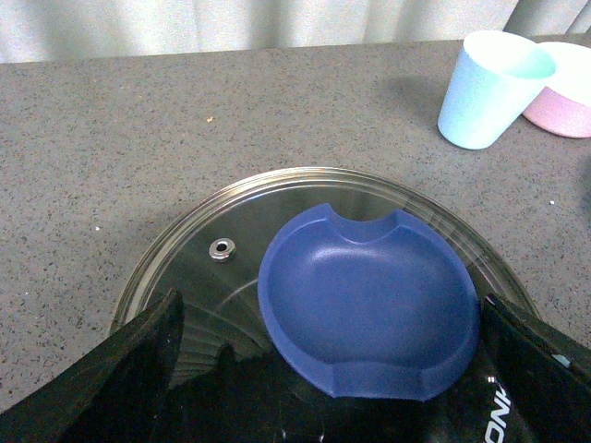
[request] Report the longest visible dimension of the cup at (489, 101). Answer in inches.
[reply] 4.0 inches
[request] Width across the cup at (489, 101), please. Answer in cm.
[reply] 6.5 centimeters
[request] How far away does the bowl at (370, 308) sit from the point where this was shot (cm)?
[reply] 10.3 centimeters
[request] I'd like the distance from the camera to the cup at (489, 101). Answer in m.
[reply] 0.302 meters
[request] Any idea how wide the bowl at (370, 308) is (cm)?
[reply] 5.8 centimeters
